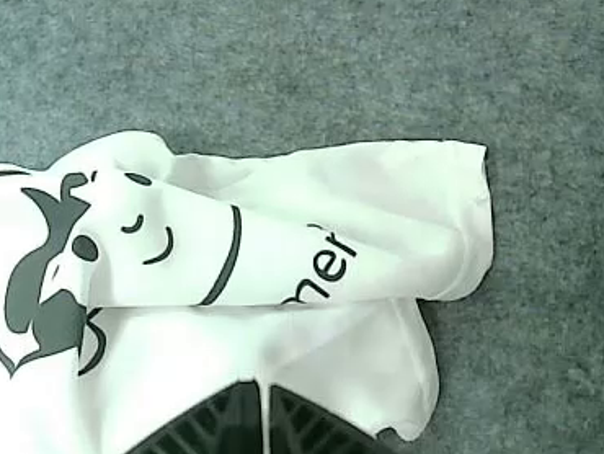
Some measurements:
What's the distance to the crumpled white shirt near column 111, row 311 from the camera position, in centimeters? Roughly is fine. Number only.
25
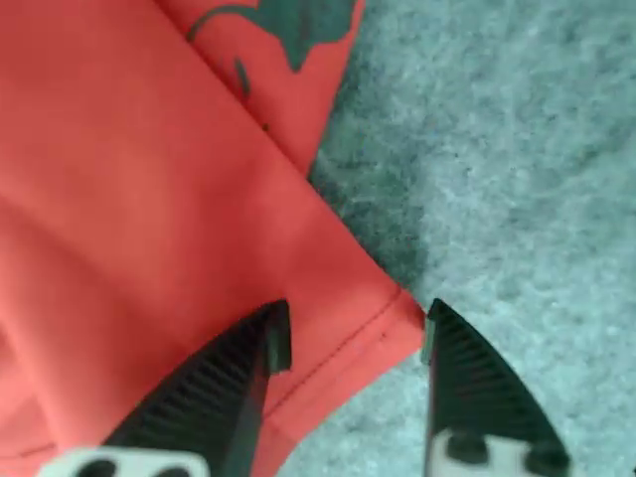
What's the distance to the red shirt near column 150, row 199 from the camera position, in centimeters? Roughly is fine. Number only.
12
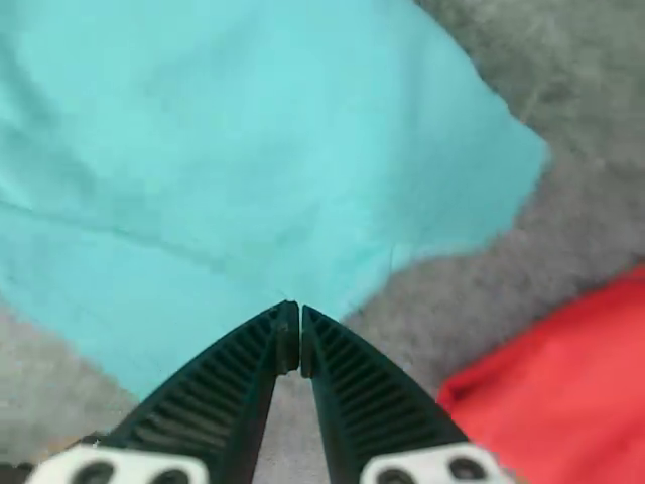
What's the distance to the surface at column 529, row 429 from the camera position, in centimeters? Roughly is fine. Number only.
20
